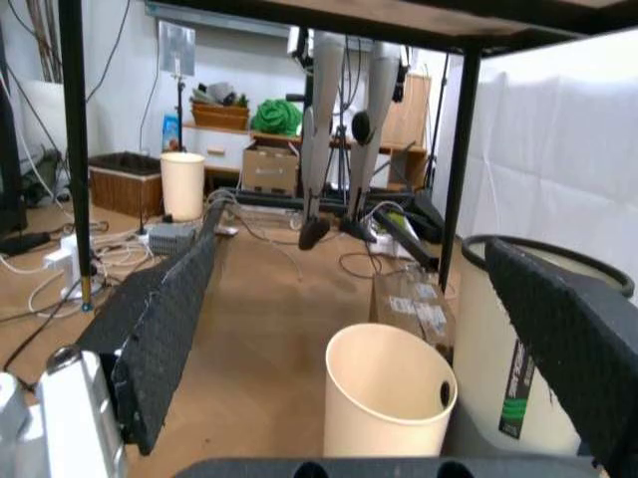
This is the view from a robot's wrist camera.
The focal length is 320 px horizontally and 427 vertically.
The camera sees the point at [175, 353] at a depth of 9 cm.
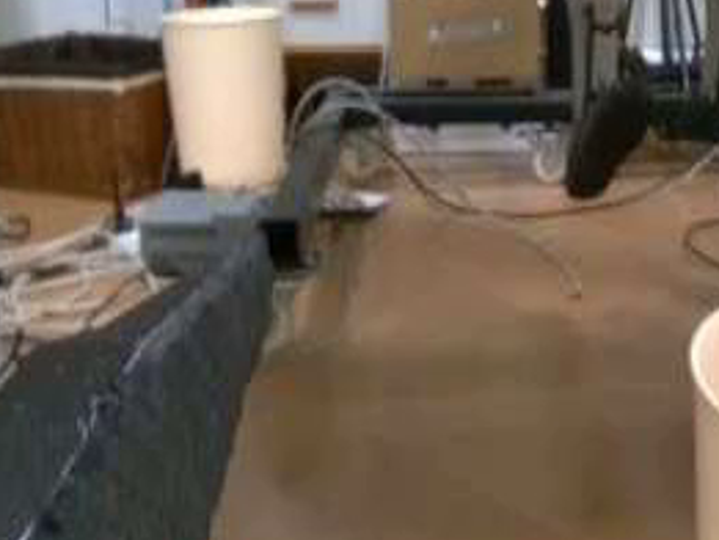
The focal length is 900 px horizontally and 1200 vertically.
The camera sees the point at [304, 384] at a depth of 116 cm.
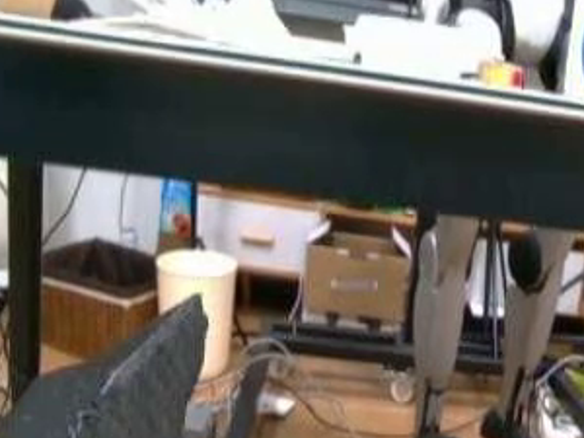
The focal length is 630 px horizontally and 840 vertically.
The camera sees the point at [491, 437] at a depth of 139 cm.
